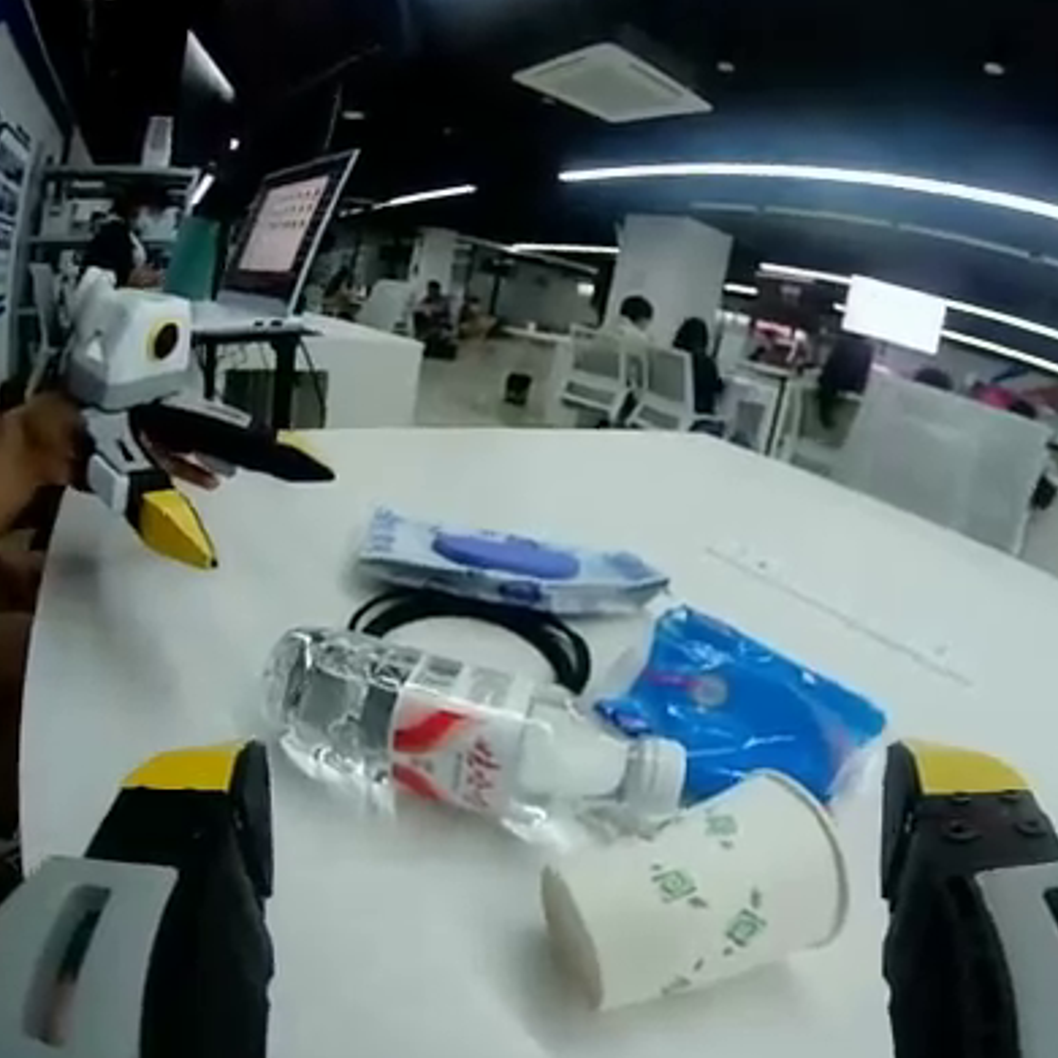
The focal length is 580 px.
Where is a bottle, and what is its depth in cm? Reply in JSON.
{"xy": [378, 714], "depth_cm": 19.8}
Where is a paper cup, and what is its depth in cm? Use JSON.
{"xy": [739, 885], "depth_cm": 13.2}
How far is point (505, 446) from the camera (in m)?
0.81
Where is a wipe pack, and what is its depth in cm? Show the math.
Location: (424, 554)
Edge pixels: (363, 541), (654, 594)
Size in the image = √((654 - 363)² + (594 - 541)²) = 296 px
Real size ≈ 20.0 cm
Distance from the camera = focal length × real size / size in the image = 580 × 20.0 / 296 = 39.2 cm
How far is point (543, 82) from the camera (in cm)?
298.1
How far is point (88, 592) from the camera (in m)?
0.27
